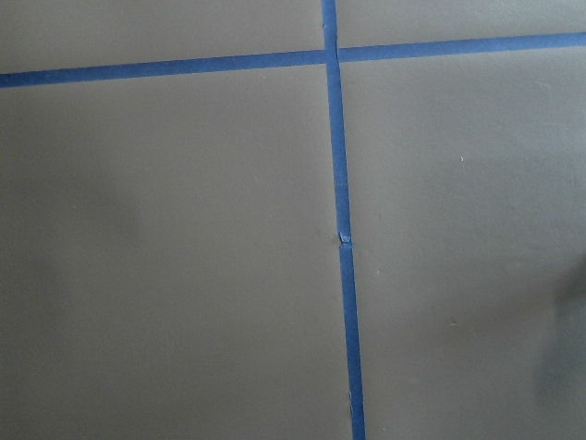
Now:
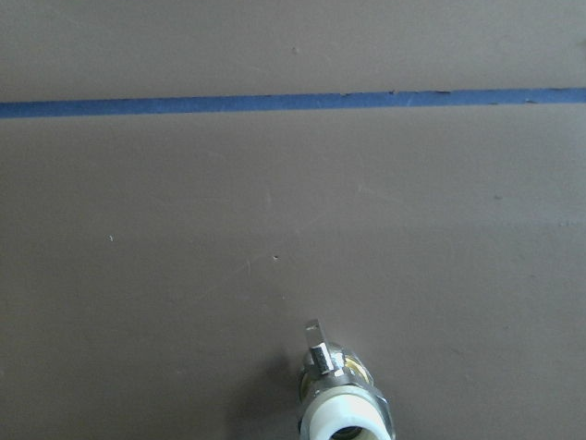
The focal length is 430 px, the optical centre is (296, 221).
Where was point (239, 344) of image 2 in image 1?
[565, 241]
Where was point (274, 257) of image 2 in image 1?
out of view
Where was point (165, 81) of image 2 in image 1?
[502, 23]
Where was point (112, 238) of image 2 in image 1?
[462, 158]
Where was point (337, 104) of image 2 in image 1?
out of view
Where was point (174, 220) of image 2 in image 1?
[511, 141]
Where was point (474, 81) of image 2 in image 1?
out of view
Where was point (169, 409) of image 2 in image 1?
[511, 294]
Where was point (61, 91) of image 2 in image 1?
[414, 34]
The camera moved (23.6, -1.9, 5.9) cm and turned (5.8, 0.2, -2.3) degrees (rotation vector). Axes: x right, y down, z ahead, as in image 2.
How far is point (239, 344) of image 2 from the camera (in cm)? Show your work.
Match in image 1: (565, 241)
Lens distortion: small
With the camera's turn undone = (565, 241) rotated by (-5.8, -0.2, 2.3) degrees = (564, 296)
Parallax in x = 564 - 239 = 325 px
Pixels from centre = 564 - 296 = 268 px
Depth = (focal length * move right - pixels from centre * move ahead) / parallax = (430 * 23.6 - 268 * 5.9) / 325 = (10148 - 1581.2) / 325 = 8566.8 / 325 = 26.4 cm
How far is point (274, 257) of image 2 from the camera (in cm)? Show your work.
Match in image 1: out of view, so can't triangulate
Depth by eye: about 26.6 cm
